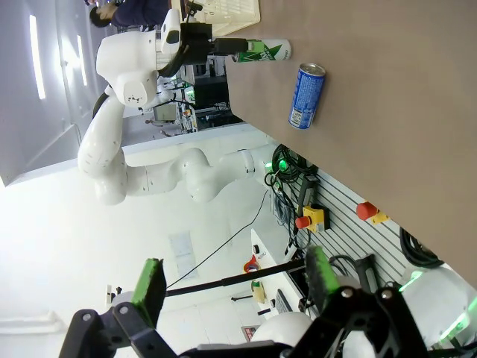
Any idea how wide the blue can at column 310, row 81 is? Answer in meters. Close to 0.051 meters.
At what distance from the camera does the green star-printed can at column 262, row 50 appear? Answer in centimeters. The camera is 52.9 centimeters from the green star-printed can at column 262, row 50.
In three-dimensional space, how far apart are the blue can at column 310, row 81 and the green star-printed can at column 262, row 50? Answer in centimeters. They're about 14.3 centimeters apart.
